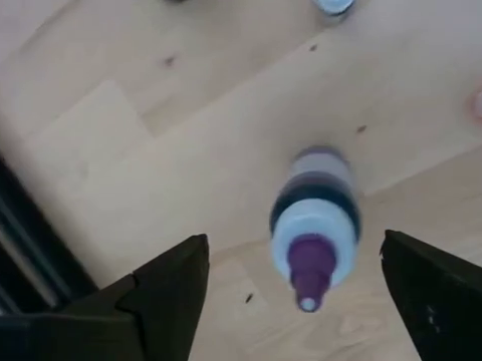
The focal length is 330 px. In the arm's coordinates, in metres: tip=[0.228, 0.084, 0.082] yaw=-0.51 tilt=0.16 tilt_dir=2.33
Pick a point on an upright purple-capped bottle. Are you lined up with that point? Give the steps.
Upright purple-capped bottle: pixel (312, 236)
Going straight down, the gripper lands at: (294, 228)
Offset right in the image ≈ 0.006 m
Offset up in the image ≈ -0.001 m
Image right, in the arm's axes = (cos(yaw), sin(yaw)) = (cos(-0.51), sin(-0.51)) = (0.873, -0.488)
Image up, in the arm's axes = (-sin(yaw), cos(yaw)) = (0.488, 0.873)
Move = offset right * image right + offset up * image up = 0.006 * (0.873, -0.488) + (-0.001) * (0.488, 0.873) = (0.005, -0.004) m
Target = tip + move = (0.228, 0.084) + (0.005, -0.004) = (0.233, 0.080) m
Length of the move = sqrt(0.005^2 + (-0.004)^2) = 0.006 m
Lined up (within 0.02 m)? 0.006 < 0.02, so yes
